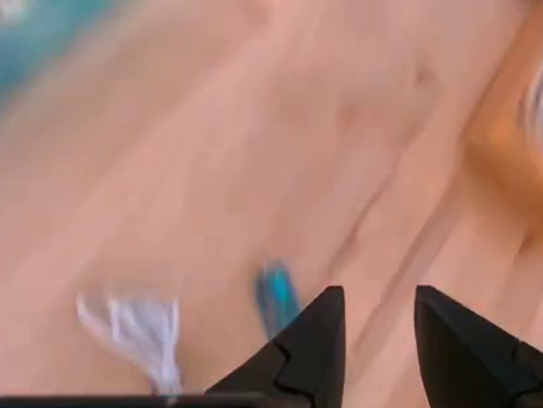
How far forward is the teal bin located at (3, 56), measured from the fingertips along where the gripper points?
Approx. 6.0 in.
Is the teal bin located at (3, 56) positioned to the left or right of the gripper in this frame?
left
